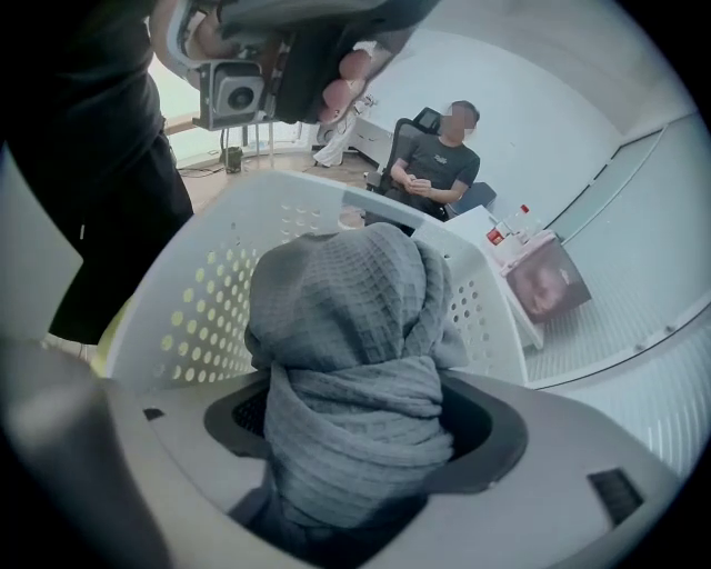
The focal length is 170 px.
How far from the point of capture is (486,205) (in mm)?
1267

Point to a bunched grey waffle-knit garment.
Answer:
(344, 366)

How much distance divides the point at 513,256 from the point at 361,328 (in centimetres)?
77.8

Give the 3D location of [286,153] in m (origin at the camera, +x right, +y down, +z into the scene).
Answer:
(-1.121, -2.053, 2.130)

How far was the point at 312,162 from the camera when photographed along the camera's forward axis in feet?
7.083

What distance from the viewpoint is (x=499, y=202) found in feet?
4.951

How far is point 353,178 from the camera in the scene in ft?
7.234

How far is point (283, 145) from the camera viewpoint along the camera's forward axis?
2084 millimetres

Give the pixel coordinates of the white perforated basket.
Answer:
(211, 290)

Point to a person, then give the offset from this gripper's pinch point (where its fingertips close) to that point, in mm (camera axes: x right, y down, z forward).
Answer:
(434,168), offset (419, -673, 638)

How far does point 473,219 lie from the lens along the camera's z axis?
2.323 ft

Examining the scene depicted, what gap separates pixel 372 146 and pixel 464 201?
82.40 inches

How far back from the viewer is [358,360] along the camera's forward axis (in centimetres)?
7.6

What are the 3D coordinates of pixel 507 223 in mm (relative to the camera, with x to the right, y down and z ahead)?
(565, -230, 490)

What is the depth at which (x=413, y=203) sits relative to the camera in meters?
0.899
